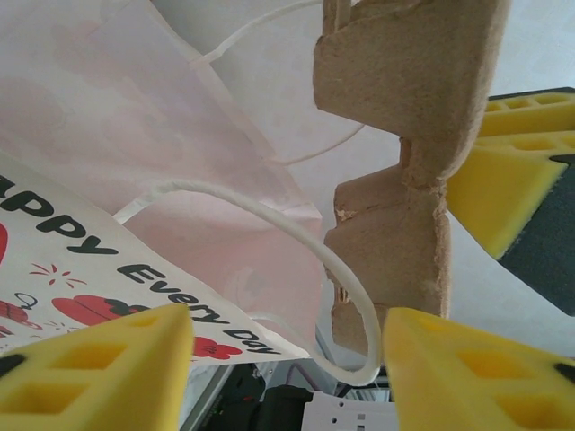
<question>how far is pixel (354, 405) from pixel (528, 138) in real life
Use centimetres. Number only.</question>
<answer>35.2</answer>
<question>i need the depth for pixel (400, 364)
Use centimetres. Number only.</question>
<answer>8.6</answer>
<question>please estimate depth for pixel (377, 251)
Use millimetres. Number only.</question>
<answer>131</answer>
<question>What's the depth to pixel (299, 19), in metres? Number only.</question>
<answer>0.511</answer>
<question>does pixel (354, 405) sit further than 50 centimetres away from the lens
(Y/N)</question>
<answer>N</answer>
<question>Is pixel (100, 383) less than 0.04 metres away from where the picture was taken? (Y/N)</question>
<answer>N</answer>
